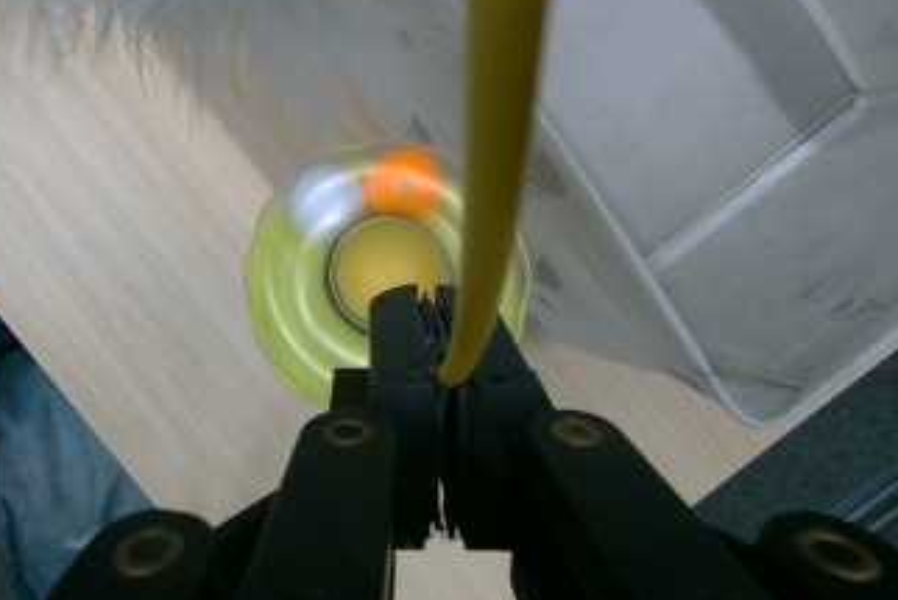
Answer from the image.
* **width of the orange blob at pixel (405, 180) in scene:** 0.8 inches
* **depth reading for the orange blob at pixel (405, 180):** 6.4 inches
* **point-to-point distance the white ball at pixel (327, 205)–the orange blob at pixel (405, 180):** 0.9 inches
